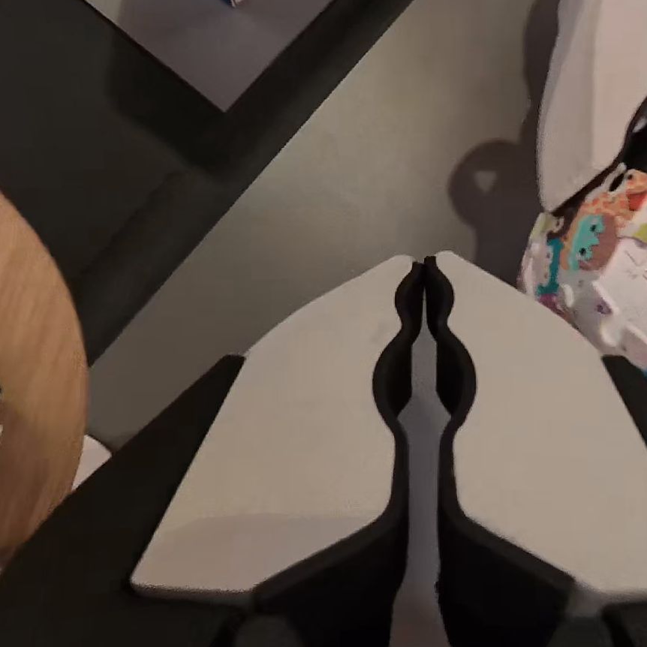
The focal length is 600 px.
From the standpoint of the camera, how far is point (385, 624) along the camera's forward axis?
21.9 centimetres

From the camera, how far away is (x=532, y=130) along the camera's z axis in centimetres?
22.8

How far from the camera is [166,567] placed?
7.0cm

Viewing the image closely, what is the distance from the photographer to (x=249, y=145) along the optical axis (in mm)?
234

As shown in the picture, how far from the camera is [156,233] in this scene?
0.23 metres

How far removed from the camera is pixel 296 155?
23.3 cm
